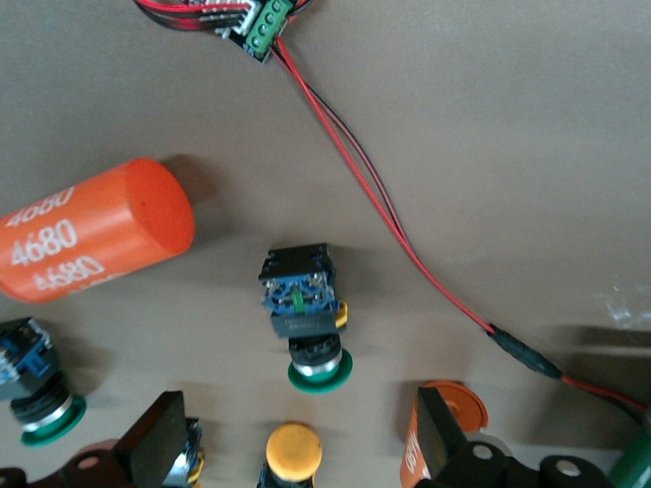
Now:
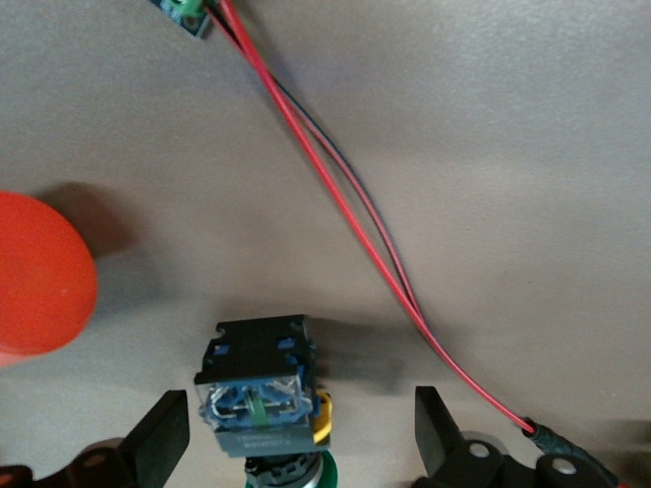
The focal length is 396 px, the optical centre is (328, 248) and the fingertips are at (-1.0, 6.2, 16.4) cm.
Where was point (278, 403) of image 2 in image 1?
[312, 295]
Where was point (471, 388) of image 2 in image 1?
[445, 297]
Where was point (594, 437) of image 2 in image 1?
[543, 340]
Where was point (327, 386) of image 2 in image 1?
[343, 298]
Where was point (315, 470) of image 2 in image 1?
[336, 352]
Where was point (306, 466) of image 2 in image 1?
[330, 347]
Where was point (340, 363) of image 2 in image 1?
[352, 279]
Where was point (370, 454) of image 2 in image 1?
[376, 356]
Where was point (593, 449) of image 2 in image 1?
[544, 351]
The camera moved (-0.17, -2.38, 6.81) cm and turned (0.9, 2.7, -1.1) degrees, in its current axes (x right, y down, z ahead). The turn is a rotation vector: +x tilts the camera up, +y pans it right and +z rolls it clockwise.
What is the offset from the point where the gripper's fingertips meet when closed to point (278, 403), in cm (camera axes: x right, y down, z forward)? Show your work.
In image 1: (312, 295)
Lens distortion: small
Corrected for the turn = (312, 295) rotated by (-0.9, -2.7, 1.1) degrees = (292, 301)
Disparity in y = 301 − 403 = -102 px
Pixels from centre = 301 − 248 = 53 px
Depth = (focal length × move down − pixels from centre × move ahead) ÷ disparity = (396 × (-2.38) − 53 × 6.81) ÷ (-102) = (-942.48 − 360.93) ÷ (-102) = -1303.41 ÷ (-102) = 12.8 cm
Right of the camera = (x − centre x) × depth ÷ focal length = (278 − 328) × 12.8 ÷ 396 = -1.6 cm
Down from the camera = (y − centre y) × depth ÷ focal length = (403 − 248) × 12.8 ÷ 396 = 5.0 cm
From the fingertips = (right, down, depth) − fingertips = (-1.6, 5.0, 12.8) − (-1.0, 6.2, 16.4) = (-0.6, -1.2, -3.6) cm
Would the fingertips close on that exact spot? maybe
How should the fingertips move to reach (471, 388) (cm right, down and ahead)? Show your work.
In image 1: (445, 297)
Lens distortion: small
Corrected for the turn = (445, 297) rotated by (-0.9, -2.7, 1.1) degrees = (424, 305)
Disparity in y = 305 − 388 = -83 px
Pixels from centre = 305 − 248 = 57 px
Depth = (focal length × move down − pixels from centre × move ahead) ÷ disparity = (396 × (-2.38) − 57 × 6.81) ÷ (-83) = (-942.48 − 388.17) ÷ (-83) = -1330.65 ÷ (-83) = 16.0 cm
Right of the camera = (x − centre x) × depth ÷ focal length = (471 − 328) × 16.0 ÷ 396 = 5.8 cm
Down from the camera = (y − centre y) × depth ÷ focal length = (388 − 248) × 16.0 ÷ 396 = 5.7 cm
From the fingertips = (right, down, depth) − fingertips = (5.8, 5.7, 16.0) − (-1.0, 6.2, 16.4) = (6.8, -0.5, -0.4) cm
Would the fingertips close on that exact spot? no
